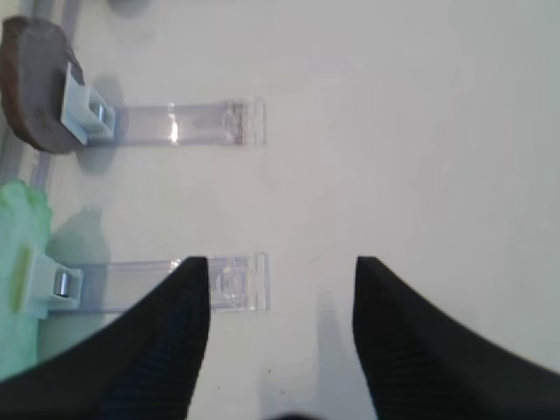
* **the lettuce rack at pixel 227,284 forward distance from tips along the tool axis:** 0.148 m
* **claw alignment to the lettuce rack at pixel 227,284:** left: 0.037 m, then down: 0.098 m
